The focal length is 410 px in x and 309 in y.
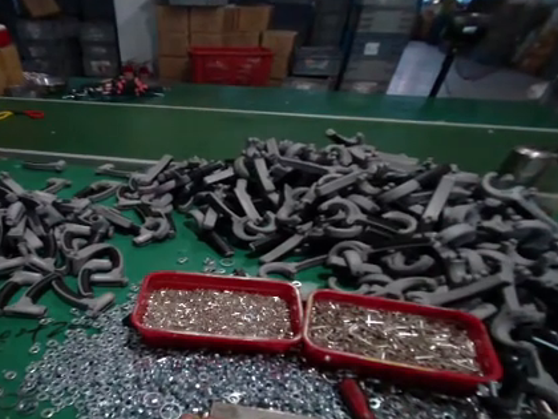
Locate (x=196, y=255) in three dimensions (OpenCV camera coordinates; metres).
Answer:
(-0.146, 0.107, 0.692)

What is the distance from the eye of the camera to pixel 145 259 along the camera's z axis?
66.0 cm

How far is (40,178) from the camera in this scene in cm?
90.8

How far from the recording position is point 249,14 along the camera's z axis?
164.01 inches

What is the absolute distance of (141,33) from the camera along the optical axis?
429.2cm

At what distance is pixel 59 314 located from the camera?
500 millimetres

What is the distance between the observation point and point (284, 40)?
4.370 metres

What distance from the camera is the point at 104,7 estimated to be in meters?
6.742

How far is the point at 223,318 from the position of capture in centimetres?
49.2

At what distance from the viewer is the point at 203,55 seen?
3525mm
